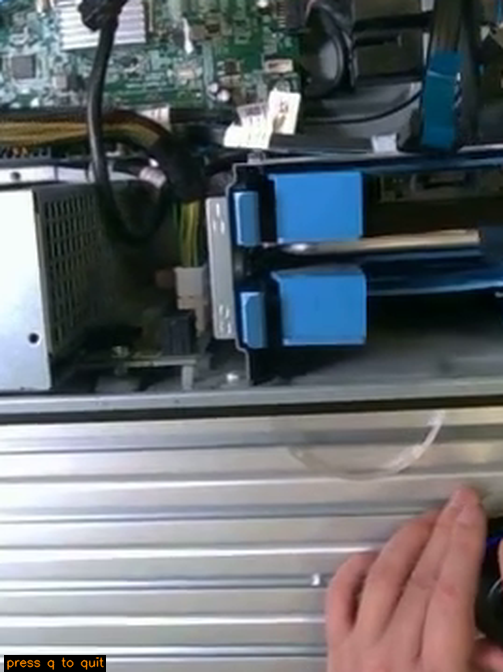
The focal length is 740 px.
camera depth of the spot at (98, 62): 271 millimetres
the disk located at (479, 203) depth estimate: 226 millimetres
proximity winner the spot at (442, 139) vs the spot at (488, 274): the spot at (442, 139)
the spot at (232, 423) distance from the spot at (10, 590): 167 millimetres
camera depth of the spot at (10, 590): 445 millimetres
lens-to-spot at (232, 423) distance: 415 millimetres
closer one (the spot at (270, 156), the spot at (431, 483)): the spot at (270, 156)
